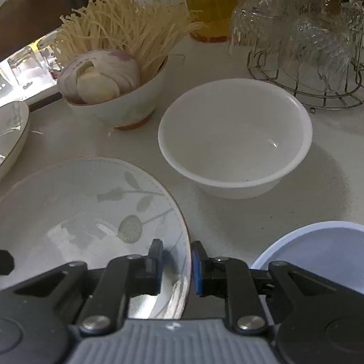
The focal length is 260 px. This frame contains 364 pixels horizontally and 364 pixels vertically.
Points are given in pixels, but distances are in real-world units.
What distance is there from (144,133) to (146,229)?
132 millimetres

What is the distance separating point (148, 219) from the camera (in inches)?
6.66

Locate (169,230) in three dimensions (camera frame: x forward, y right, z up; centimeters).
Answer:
(15.2, -0.7, -2.8)

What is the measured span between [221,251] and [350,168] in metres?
0.138

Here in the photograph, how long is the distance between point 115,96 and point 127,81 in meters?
0.018

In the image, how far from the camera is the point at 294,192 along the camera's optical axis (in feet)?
0.660

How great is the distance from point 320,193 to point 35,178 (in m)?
0.230

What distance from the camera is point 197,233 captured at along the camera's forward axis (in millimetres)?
199

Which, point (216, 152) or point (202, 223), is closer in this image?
point (202, 223)

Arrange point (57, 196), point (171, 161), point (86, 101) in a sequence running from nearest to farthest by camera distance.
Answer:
point (171, 161) → point (57, 196) → point (86, 101)

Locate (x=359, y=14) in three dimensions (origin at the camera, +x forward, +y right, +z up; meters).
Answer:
(0.183, 0.185, 0.172)

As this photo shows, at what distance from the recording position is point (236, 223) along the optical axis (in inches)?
7.74

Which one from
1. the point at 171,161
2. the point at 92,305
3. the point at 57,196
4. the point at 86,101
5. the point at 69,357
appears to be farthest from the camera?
the point at 86,101

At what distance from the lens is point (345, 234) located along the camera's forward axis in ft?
0.434

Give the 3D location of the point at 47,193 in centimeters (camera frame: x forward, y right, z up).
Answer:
(19.0, -10.7, -0.9)

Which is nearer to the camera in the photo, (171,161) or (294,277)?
(294,277)

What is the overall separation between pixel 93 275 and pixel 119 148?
0.199 m

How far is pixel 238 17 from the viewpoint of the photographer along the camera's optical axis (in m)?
0.223

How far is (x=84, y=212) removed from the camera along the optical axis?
0.632 feet

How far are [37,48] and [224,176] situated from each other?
0.358 meters

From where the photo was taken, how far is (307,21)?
0.185 meters

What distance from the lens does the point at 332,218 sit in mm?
181

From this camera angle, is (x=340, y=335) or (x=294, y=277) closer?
(x=340, y=335)
